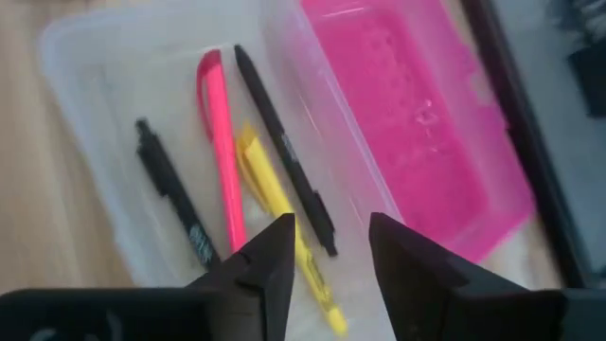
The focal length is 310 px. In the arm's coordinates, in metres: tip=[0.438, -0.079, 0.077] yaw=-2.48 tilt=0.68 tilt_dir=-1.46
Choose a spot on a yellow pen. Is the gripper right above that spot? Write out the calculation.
Yellow pen: at (275, 204)
Going straight down, the gripper lands at: (265, 230)
Gap right in the picture ~ 0.001 m
Gap up in the picture ~ 0.014 m
Picture right, in the arm's axes = (cos(yaw), sin(yaw)) = (cos(-2.48), sin(-2.48)) = (-0.789, -0.614)
Picture up, in the arm's axes = (-sin(yaw), cos(yaw)) = (0.614, -0.789)
Move = gap right * picture right + gap up * picture up = 0.001 * (-0.789, -0.614) + 0.014 * (0.614, -0.789) = (0.008, -0.012) m
Target = tip + move = (0.438, -0.079) + (0.008, -0.012) = (0.446, -0.091) m
Length of the move = sqrt(0.008**2 + (-0.012)**2) = 0.014 m
Lined up (within 0.02 m)? 0.014 < 0.02, so yes
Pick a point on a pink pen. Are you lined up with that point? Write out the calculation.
Pink pen: at (221, 141)
Going straight down, the gripper lands at: (265, 230)
Gap right in the picture ~ -0.032 m
Gap up in the picture ~ 0.049 m
Picture right, in the arm's axes = (cos(yaw), sin(yaw)) = (cos(-2.48), sin(-2.48)) = (-0.789, -0.614)
Picture up, in the arm's axes = (-sin(yaw), cos(yaw)) = (0.614, -0.789)
Move = gap right * picture right + gap up * picture up = -0.032 * (-0.789, -0.614) + 0.049 * (0.614, -0.789) = (0.055, -0.019) m
Target = tip + move = (0.438, -0.079) + (0.055, -0.019) = (0.493, -0.098) m
Length of the move = sqrt(0.055**2 + (-0.019)**2) = 0.058 m
Lined up (within 0.02 m)? 0.058 >= 0.02, so no
